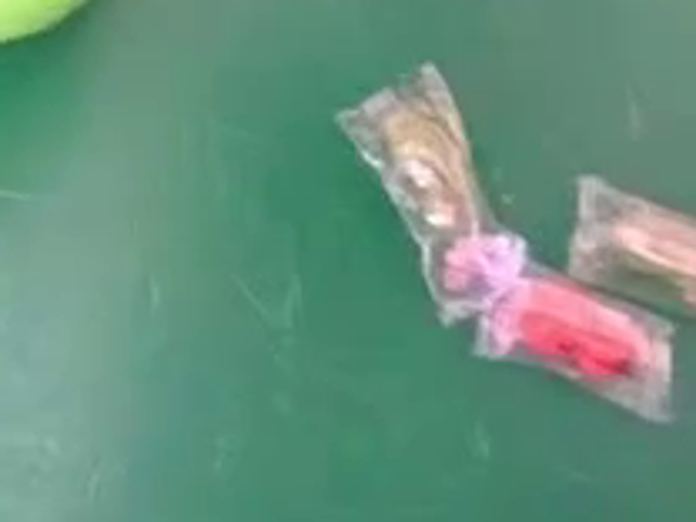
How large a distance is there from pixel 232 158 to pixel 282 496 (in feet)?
0.357

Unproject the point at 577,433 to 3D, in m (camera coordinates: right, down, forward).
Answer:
(0.075, 0.060, 0.397)

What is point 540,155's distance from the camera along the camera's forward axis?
412mm

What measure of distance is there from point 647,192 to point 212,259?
0.169m

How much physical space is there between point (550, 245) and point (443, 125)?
0.188 ft

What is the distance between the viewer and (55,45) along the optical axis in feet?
1.099

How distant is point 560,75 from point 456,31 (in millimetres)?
43

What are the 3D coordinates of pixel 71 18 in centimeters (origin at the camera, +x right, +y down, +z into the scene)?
(-8.6, -7.6, 33.9)

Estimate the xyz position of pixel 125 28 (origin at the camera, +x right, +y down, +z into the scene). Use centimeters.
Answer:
(-7.1, -7.4, 34.7)

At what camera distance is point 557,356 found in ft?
1.298

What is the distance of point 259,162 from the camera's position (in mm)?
360

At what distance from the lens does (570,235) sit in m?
0.411

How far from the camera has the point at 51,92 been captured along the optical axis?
1.087 ft

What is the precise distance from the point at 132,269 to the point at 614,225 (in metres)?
0.176

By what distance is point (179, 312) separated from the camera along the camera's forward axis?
1.105 ft

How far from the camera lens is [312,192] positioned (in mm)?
367

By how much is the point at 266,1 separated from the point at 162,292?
4.13 inches

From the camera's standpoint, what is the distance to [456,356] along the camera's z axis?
38.0cm
